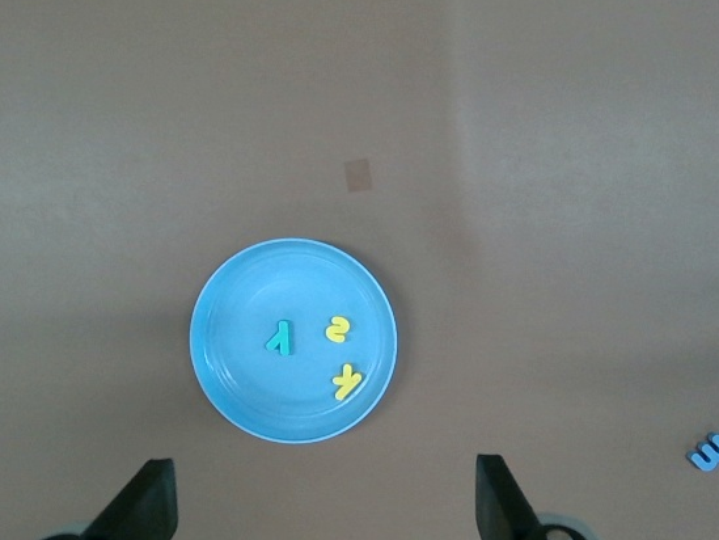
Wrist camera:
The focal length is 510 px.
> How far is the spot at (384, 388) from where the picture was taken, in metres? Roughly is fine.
0.48 m, roughly.
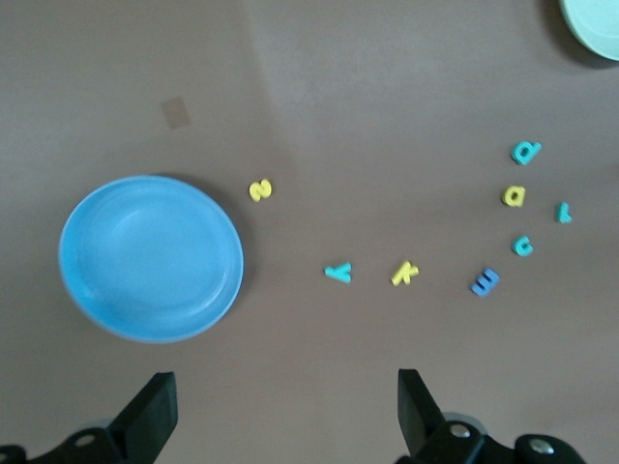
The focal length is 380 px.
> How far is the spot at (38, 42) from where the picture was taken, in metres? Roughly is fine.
0.37 m, roughly.
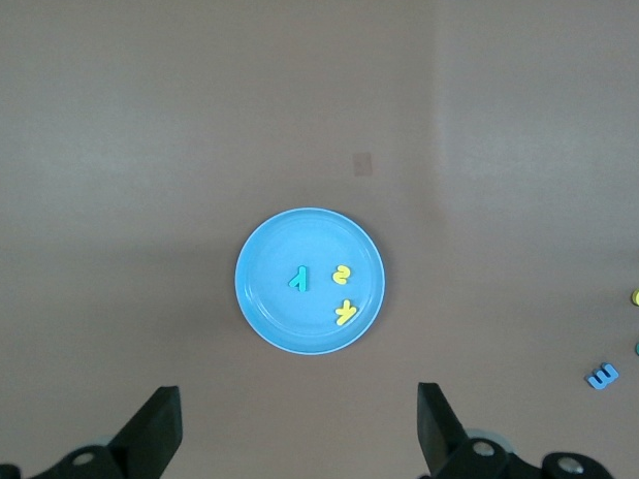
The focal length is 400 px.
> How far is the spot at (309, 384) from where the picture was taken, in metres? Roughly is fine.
0.57 m, roughly.
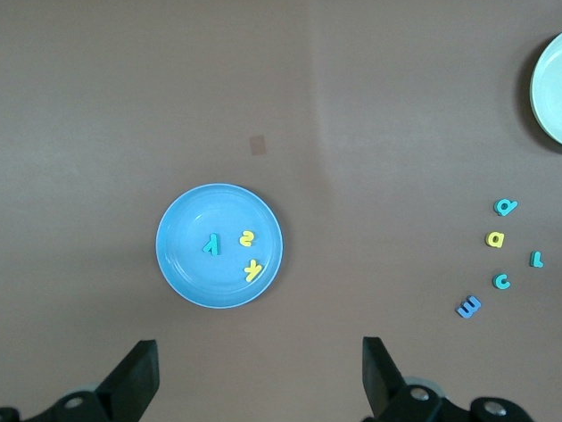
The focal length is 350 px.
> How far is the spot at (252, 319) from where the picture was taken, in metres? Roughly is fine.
0.57 m, roughly.
